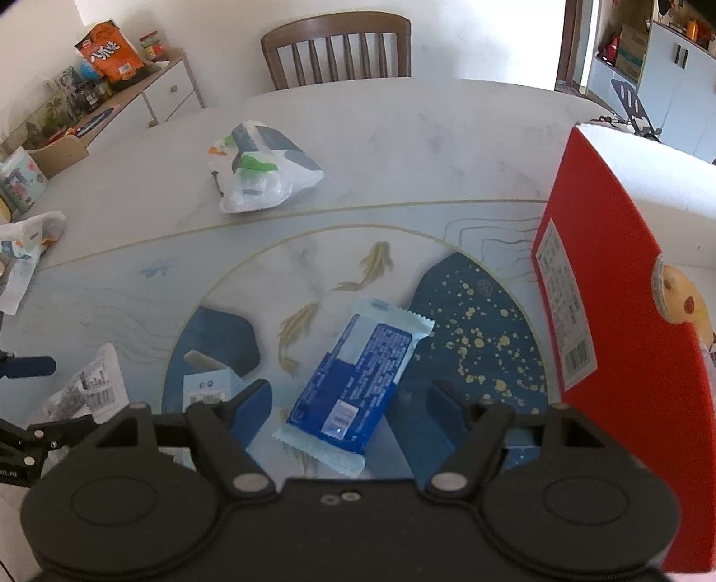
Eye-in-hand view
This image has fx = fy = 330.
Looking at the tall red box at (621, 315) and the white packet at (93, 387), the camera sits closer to the tall red box.
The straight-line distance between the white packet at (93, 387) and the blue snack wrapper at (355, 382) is 7.9 inches.
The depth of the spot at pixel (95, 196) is 14.6 inches.
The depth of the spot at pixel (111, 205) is 13.5 inches.
